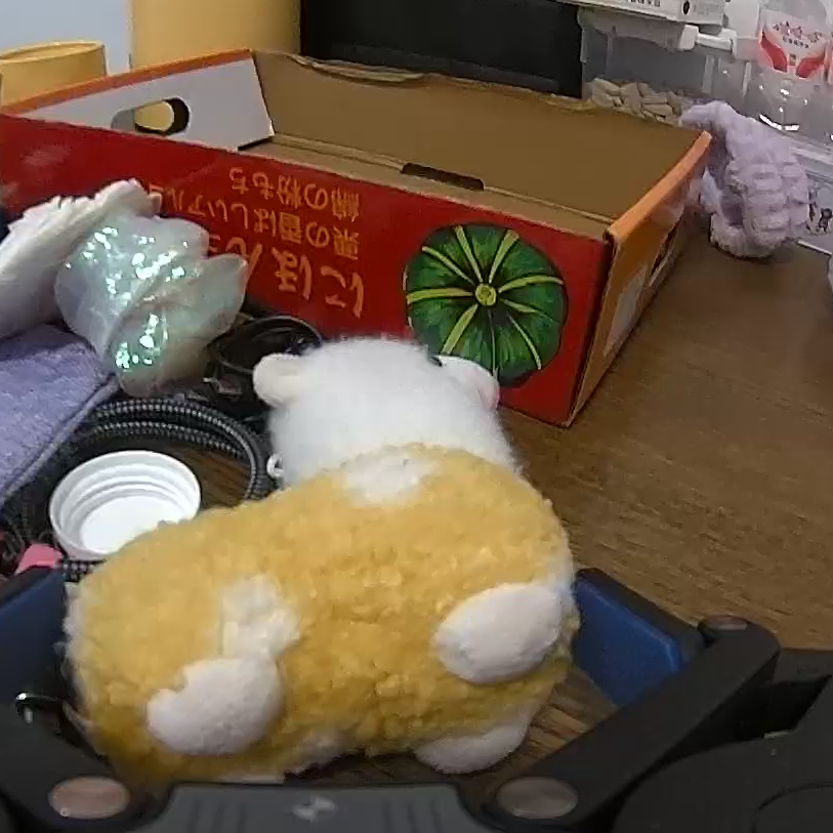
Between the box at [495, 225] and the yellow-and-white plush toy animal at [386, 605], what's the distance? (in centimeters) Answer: ~14.0 cm.
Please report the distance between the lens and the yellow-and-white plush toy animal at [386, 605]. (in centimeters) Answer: ~12.2 cm.
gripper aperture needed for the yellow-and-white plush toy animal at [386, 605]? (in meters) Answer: ~0.081 m.
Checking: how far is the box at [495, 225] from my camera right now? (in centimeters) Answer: ~22.5 cm.
